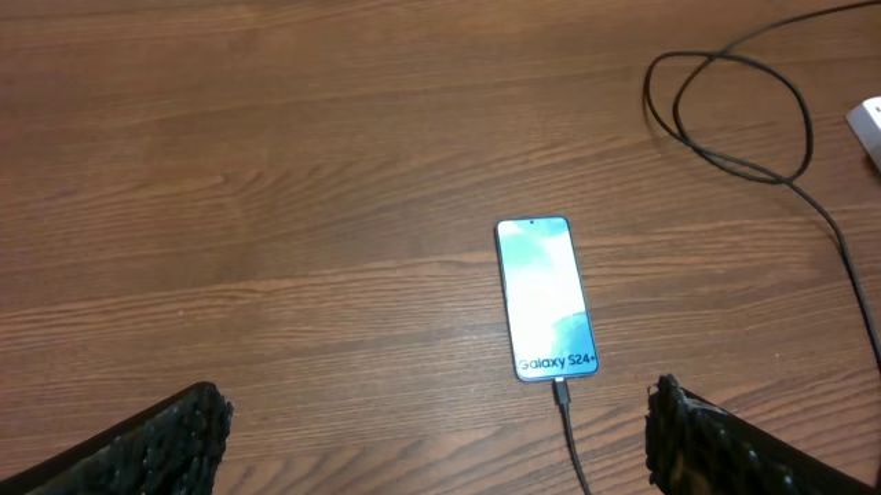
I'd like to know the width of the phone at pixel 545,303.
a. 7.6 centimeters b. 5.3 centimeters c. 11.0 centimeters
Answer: a
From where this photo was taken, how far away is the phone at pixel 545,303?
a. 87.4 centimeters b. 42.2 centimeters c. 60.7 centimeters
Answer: b
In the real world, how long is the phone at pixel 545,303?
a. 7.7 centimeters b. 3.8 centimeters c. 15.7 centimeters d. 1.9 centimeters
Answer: c
